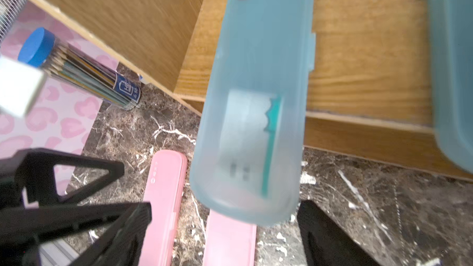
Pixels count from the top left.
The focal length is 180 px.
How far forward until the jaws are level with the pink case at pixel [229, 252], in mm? 87 mm more.
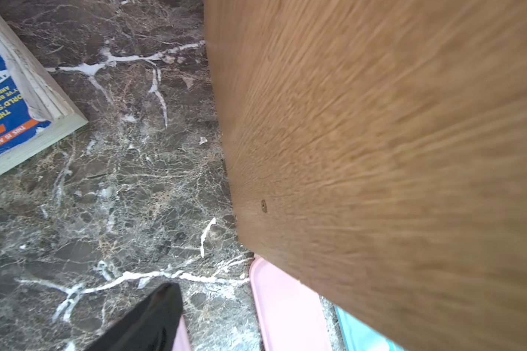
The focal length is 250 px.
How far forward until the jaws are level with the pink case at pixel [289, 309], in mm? 125 mm more.
